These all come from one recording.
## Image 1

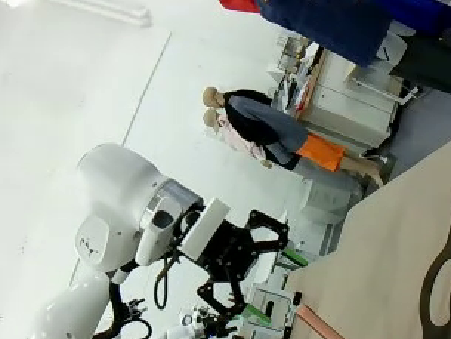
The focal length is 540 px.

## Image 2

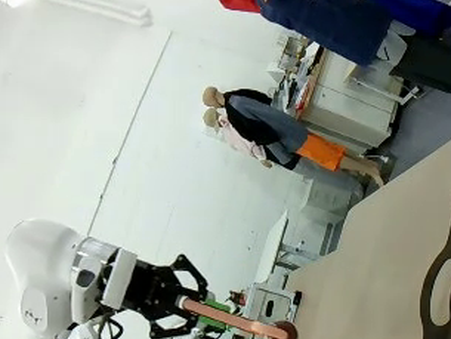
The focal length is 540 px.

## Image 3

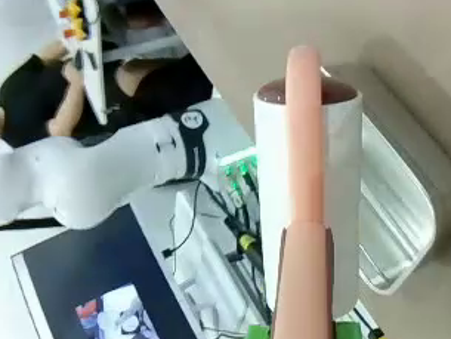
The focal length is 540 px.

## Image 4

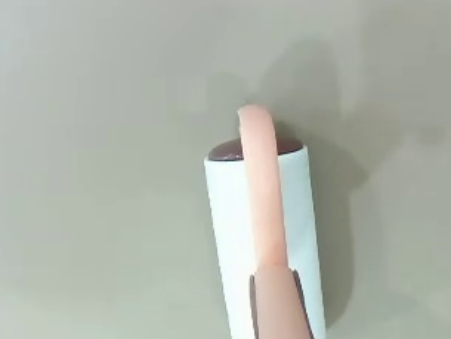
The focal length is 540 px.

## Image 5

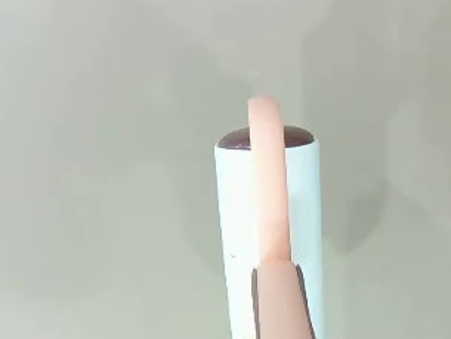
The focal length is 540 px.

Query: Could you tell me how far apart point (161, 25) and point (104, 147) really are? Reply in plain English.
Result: My estimate is 0.09 m.
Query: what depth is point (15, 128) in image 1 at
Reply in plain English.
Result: About 5.01 m from the camera.
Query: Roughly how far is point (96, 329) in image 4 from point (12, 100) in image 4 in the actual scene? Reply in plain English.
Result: Straight line: 0.15 m.
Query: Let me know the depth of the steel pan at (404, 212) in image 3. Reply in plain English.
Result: It's roughly 0.44 m from the lens.
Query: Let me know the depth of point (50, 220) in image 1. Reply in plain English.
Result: It's about 4.99 m away.
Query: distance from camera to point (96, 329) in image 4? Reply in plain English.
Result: I'd estimate 0.34 m.
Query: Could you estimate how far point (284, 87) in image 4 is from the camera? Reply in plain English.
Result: Depth: 0.25 m.
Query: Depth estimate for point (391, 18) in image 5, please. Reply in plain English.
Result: Point (391, 18) in image 5 sits about 0.30 m away.
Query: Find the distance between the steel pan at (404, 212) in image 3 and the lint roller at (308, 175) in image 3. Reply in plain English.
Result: About 0.30 m.
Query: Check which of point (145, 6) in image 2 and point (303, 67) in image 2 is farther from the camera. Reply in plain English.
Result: The more distant is point (145, 6) in image 2.
